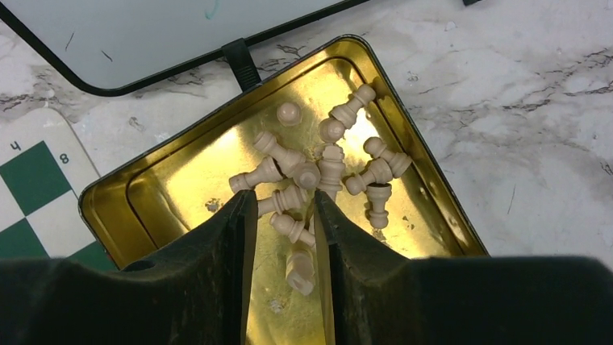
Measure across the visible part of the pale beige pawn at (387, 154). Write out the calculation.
Real size ≈ 2.9 cm
Endpoints: (368, 137), (405, 170)
Apparent size = sqrt((405 - 368)^2 + (170 - 137)^2) = 50 px
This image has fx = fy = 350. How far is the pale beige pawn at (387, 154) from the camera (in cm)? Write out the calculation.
Distance = focal length * real size / apparent size = 350 * 2.9 / 50 = 20.3 cm
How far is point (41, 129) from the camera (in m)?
0.23
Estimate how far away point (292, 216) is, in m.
0.22
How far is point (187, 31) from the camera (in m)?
0.19
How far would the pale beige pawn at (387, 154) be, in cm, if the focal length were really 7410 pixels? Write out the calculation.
Distance = focal length * real size / apparent size = 7410 * 2.9 / 50 = 429.8 cm
